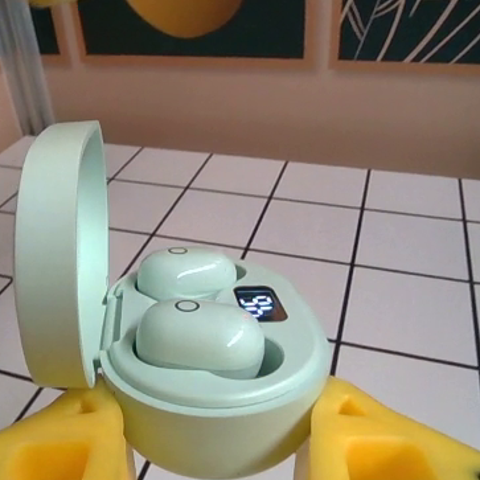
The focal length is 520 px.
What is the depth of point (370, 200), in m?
0.57
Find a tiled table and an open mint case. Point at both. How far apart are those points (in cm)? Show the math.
Tiled table: at (417, 303), depth: about 43.0 cm
Open mint case: at (62, 251), depth: about 6.6 cm
Offset in the image plane: about 20.4 cm
Depth offset = 43.0 - 6.6 = 36.4 cm
Total distance = sqrt(offset in the image plane^2 + depth offset^2) = sqrt(20.4^2 + 36.4^2) = 41.7 cm
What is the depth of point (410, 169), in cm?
67.6
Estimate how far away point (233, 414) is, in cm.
7.4
